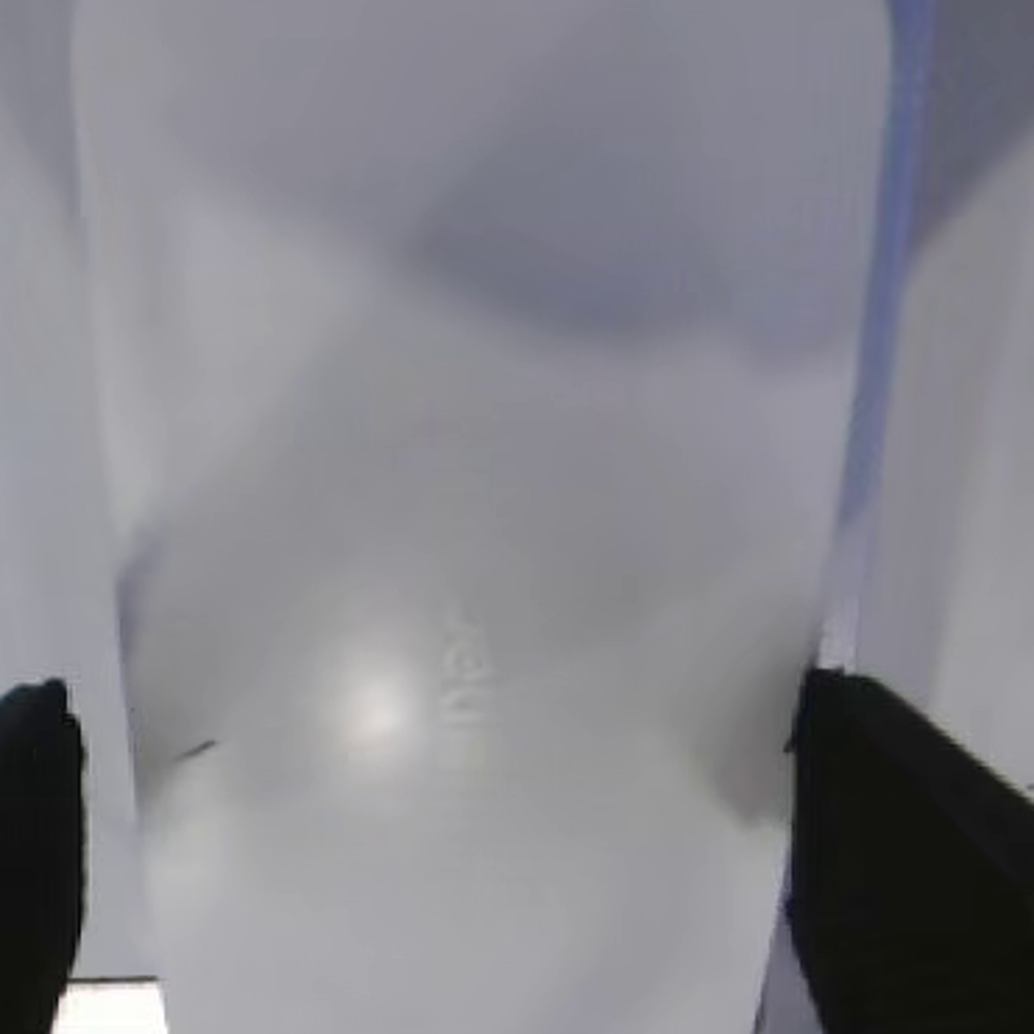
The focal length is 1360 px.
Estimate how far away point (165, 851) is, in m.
0.131
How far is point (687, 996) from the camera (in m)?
0.142
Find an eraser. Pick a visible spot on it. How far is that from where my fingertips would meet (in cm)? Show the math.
Where the fingertips would meet: pixel (430, 765), depth ≈ 12.1 cm
Eraser: pixel (466, 503), depth ≈ 11.3 cm
Ahead = object depth - fingertip depth = 11.3 - 12.1 = -0.8 cm
Right of the fingertips ≈ 0.3 cm
Down from the fingertips ≈ -2.3 cm
Total distance = √(ahead² + right² + down²) = √((-0.8)² + 0.3² + (-2.3)²) = 2.5 cm
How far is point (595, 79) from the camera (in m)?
0.102
